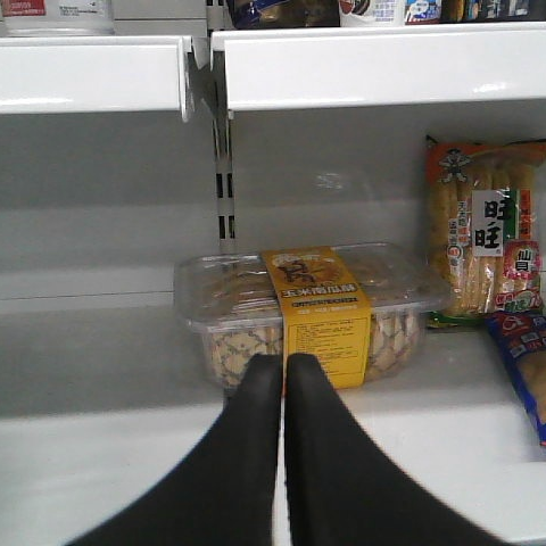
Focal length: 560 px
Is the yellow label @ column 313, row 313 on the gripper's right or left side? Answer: right
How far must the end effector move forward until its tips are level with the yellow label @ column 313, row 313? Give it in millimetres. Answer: approximately 310 mm
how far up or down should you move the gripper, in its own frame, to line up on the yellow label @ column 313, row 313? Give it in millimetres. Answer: down 140 mm
